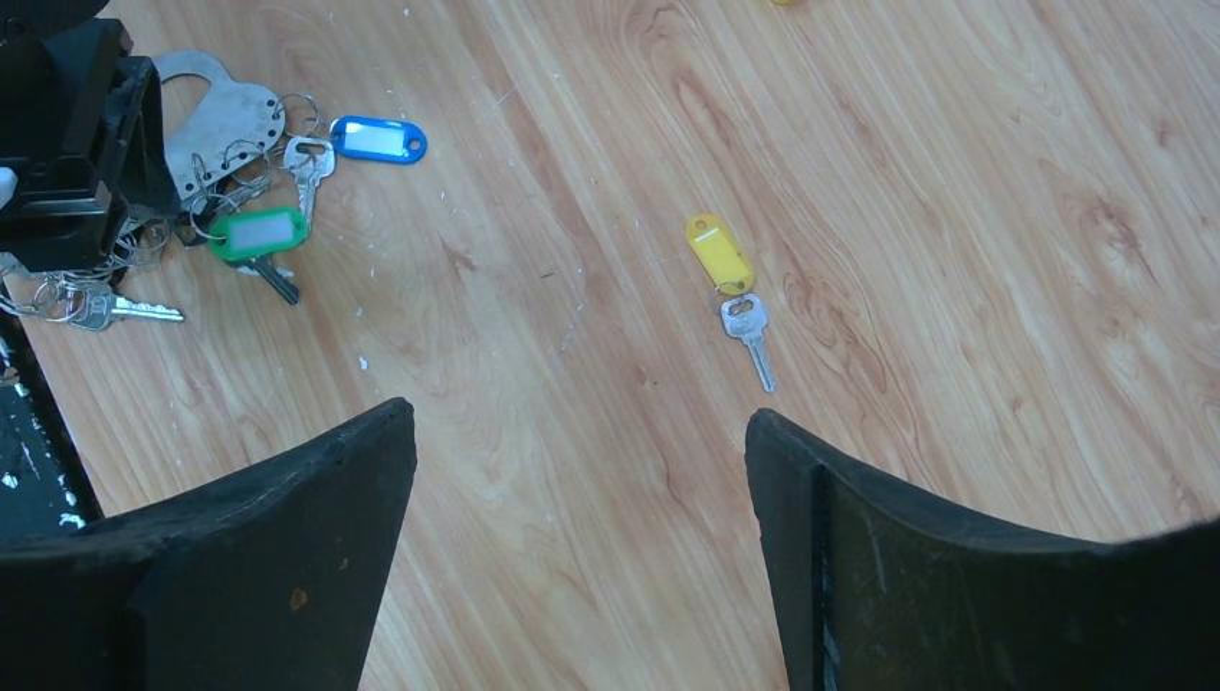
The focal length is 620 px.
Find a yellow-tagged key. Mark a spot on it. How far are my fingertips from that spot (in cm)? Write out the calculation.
Where the fingertips would meet: pixel (579, 417), depth ≈ 14.9 cm
Yellow-tagged key: pixel (709, 236), depth ≈ 33.3 cm
Ahead = object depth - fingertip depth = 33.3 - 14.9 = 18.4 cm
Right of the fingertips ≈ 6.3 cm
Down from the fingertips ≈ -7.5 cm
Total distance = √(ahead² + right² + down²) = √(18.4² + 6.3² + (-7.5)²) = 20.8 cm
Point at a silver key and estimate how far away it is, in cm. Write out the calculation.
Location: (743, 313)
Edges: (739, 295), (761, 382)
Span in pixels = √((761 - 739)² + (382 - 295)²) = 90 px
Physical span ≈ 4.8 cm
Distance from the camera = focal length × physical span / span in pixels = 620 × 4.8 / 90 = 33.1 cm
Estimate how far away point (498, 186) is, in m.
0.329
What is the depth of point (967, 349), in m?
0.341
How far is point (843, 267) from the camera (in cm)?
34.1
